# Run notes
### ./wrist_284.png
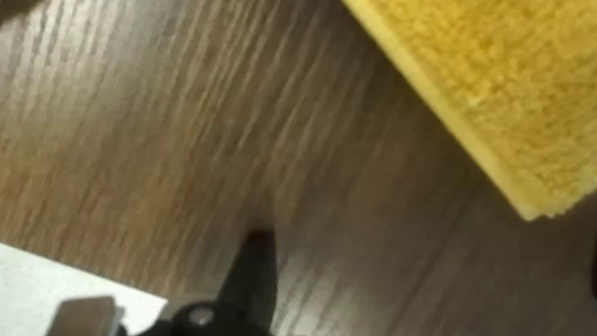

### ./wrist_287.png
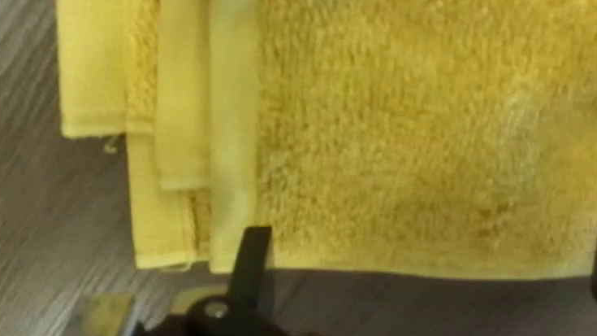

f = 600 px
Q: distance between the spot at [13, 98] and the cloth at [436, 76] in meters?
0.112m
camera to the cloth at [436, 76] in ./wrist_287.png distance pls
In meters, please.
0.165m
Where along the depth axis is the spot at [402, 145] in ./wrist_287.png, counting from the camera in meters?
0.174m
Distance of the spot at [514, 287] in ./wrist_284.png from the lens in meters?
0.160m
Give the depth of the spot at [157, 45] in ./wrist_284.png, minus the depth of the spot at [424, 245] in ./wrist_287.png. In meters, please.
-0.050m
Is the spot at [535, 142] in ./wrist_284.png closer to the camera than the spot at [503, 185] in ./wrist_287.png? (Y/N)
Y
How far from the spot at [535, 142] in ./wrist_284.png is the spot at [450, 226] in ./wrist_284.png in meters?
0.033m
